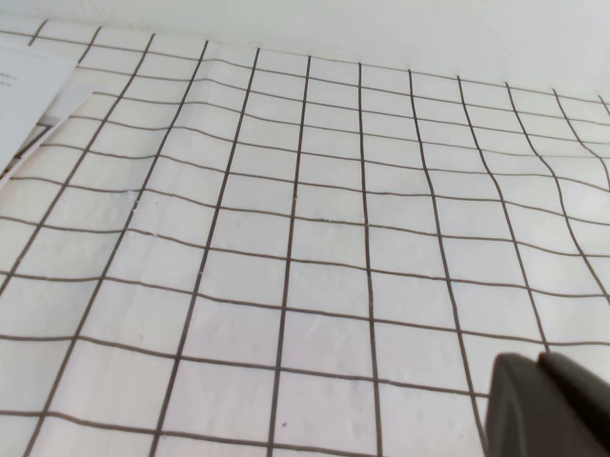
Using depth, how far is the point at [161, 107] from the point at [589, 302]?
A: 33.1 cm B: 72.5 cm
A
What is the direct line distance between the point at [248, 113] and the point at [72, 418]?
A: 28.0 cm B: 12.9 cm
A
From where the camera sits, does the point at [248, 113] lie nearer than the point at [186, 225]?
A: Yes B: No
B
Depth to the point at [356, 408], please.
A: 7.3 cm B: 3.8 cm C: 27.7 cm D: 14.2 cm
C
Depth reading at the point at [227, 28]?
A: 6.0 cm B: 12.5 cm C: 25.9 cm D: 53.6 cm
D
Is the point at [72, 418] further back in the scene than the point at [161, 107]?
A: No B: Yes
A
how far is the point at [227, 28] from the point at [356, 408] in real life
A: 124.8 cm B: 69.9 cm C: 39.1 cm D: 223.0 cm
C
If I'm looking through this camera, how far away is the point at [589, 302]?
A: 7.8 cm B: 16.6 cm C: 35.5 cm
C
